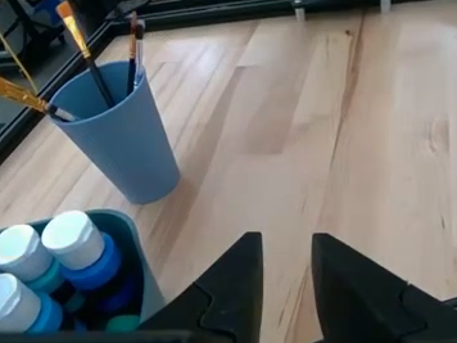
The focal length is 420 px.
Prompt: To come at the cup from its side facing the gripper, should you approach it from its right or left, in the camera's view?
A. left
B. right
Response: B.

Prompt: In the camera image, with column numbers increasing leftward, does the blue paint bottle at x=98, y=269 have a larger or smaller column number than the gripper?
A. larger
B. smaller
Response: A.

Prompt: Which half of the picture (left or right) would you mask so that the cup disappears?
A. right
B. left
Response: B.

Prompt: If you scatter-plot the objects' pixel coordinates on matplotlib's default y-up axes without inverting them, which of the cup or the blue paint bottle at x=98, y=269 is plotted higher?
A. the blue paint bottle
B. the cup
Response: A.

